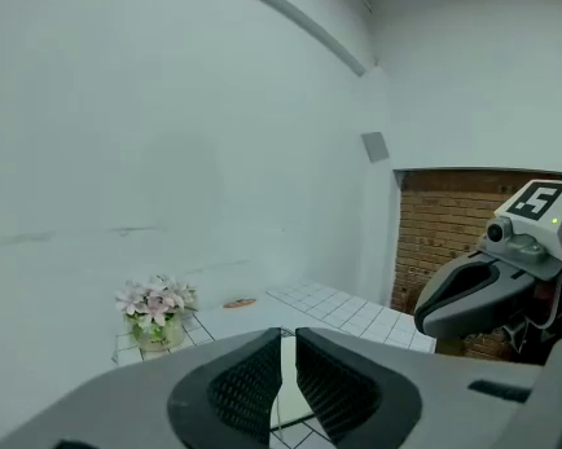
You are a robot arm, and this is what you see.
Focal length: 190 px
What depth would a depth sensor at the camera report for the surface at <281, 179>? Approximately 83 centimeters.
What depth would a depth sensor at the camera report for the surface at <350, 224>? Approximately 123 centimeters.
What depth would a depth sensor at the camera report for the surface at <374, 311>? Approximately 63 centimeters.
What depth would a depth sensor at the camera report for the surface at <258, 52>? Approximately 69 centimeters.
What depth would a depth sensor at the camera report for the surface at <376, 221>? Approximately 135 centimeters.
What depth would a depth sensor at the camera report for the surface at <367, 75>? Approximately 122 centimeters.
Now find how far the surface at <367, 75> is from the surface at <258, 52>. About 100 centimeters.
